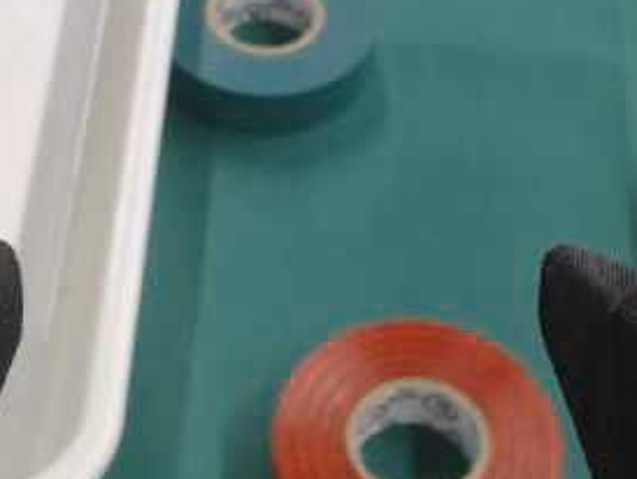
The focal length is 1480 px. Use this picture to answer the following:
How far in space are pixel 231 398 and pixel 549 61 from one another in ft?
0.542

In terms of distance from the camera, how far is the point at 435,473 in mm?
389

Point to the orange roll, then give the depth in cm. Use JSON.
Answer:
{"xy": [419, 461], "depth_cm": 39.1}

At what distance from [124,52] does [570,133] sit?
0.466 feet

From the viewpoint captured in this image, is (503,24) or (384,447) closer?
(384,447)

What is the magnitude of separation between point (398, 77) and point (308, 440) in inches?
5.88

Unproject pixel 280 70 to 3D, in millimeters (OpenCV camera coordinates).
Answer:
(-12, -52, 452)

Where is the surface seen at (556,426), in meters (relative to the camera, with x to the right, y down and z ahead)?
(0.061, 0.048, 0.381)

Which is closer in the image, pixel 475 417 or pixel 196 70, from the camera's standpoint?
pixel 475 417

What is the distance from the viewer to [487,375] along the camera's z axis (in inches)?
15.28

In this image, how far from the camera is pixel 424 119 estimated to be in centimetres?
46.8

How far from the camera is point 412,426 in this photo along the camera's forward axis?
1.300 ft

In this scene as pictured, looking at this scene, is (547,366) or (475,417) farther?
(547,366)

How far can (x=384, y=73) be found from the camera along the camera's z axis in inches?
18.84

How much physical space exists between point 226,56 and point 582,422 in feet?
1.032

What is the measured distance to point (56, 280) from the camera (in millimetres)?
421

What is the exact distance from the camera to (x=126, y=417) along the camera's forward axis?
1.300 ft

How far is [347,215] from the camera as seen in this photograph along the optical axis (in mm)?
442
